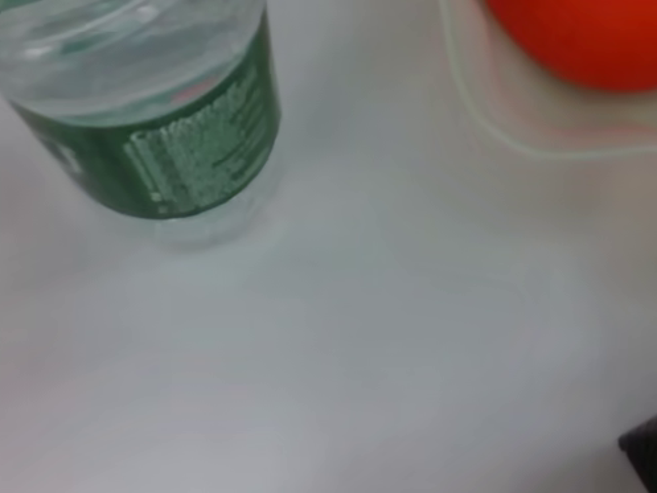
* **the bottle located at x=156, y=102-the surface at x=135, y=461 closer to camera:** The bottle located at x=156, y=102.
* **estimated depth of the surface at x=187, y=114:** 16.2 cm.
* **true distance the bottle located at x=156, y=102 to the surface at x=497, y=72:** 13.3 cm.
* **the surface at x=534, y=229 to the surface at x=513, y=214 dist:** 0.8 cm.
